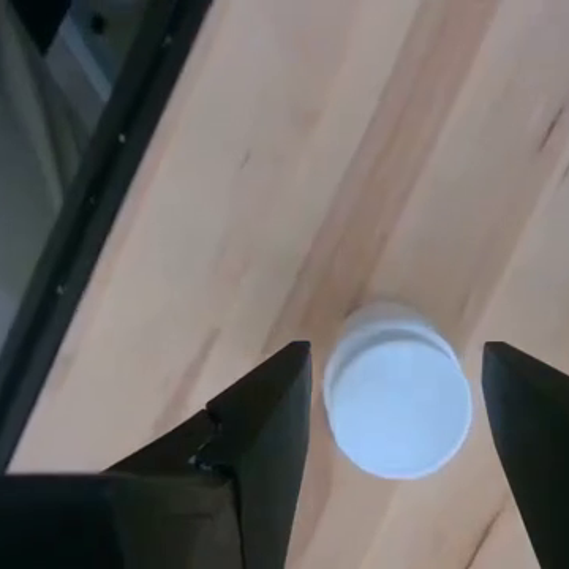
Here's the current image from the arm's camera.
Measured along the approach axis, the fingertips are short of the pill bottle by 11 millimetres.
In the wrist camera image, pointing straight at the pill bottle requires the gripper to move down.
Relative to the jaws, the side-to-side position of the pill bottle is 1 millimetre to the left.
